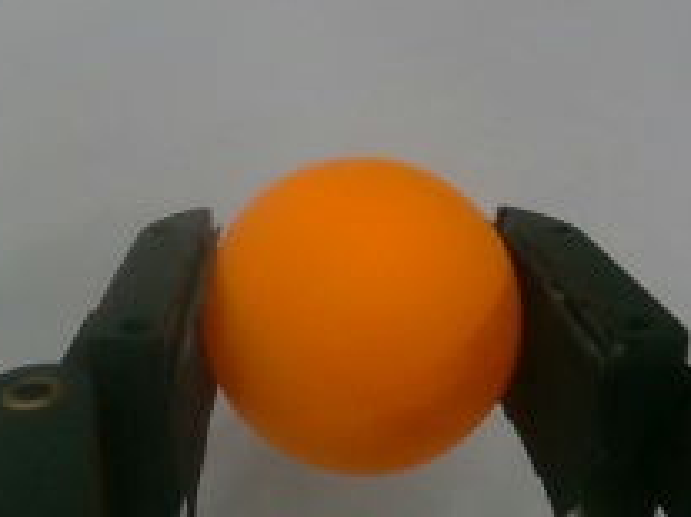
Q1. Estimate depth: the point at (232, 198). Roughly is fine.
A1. 164 millimetres

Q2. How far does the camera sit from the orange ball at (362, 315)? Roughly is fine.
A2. 68 millimetres

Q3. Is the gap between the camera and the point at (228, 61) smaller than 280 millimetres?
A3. yep

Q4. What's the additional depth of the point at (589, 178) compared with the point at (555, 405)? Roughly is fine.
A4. 115 millimetres

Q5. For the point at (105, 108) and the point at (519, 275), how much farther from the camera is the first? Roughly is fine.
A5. 84 millimetres

